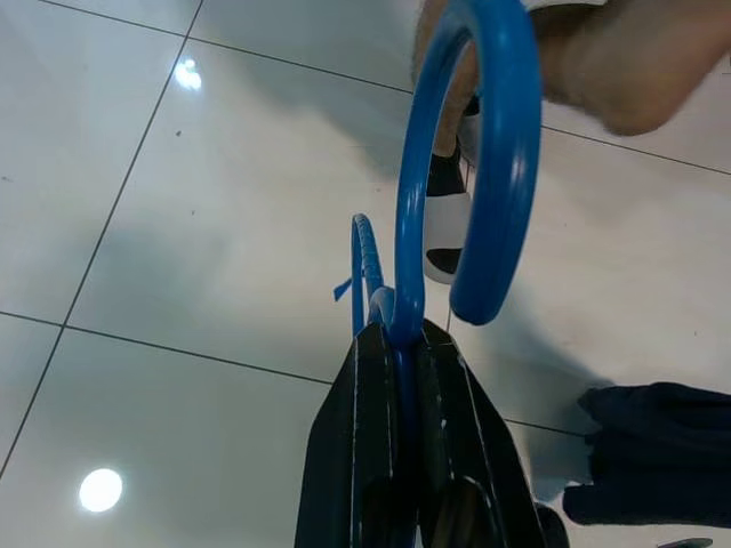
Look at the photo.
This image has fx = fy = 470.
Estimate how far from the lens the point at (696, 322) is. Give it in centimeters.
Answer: Looks like 84 centimeters.
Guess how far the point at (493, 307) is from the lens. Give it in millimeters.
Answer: It's about 69 millimeters away.
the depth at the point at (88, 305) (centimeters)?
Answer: Its depth is about 71 centimeters.
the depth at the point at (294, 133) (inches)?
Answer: Estimated at 33 inches.
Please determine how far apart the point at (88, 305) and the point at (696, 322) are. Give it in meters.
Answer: My estimate is 1.03 meters.
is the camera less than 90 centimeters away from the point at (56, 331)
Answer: Yep.
